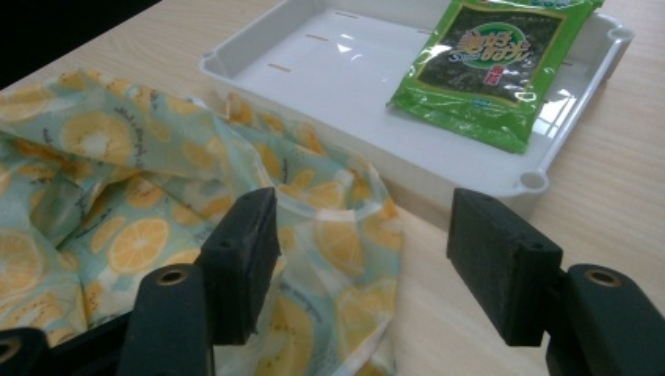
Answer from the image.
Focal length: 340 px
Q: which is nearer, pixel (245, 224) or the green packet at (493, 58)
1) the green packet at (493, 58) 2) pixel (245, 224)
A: 2
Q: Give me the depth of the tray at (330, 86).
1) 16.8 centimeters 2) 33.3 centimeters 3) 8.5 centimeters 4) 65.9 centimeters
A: 2
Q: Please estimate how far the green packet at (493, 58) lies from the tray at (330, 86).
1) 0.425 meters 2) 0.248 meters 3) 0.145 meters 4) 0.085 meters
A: 3
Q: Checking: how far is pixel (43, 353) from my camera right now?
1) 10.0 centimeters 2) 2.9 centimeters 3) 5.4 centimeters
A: 3
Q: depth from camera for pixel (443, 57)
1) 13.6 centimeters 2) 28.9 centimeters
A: 2
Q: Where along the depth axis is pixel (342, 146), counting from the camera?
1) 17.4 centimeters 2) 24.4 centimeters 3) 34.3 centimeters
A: 2
